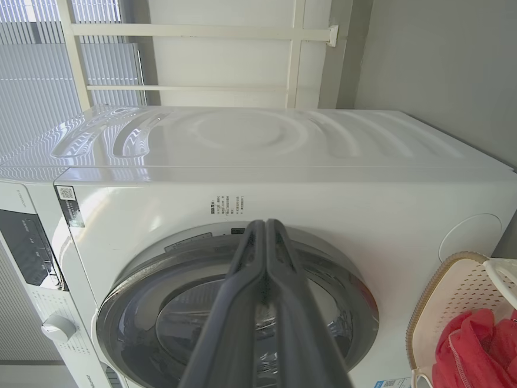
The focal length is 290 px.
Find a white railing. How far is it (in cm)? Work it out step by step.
Location: (294, 33)
Edge pixels: (65, 39), (336, 39)
Size in the image = 336 - 65 = 271 px
Actual size ≈ 91.0 cm
Depth = focal length * actual size / size in the image = 290 * 91.0 / 271 = 97.4 cm
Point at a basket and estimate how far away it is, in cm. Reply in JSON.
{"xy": [477, 282], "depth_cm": 42.7}
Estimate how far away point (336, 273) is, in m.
0.387
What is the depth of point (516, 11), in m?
0.442
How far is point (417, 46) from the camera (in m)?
0.710
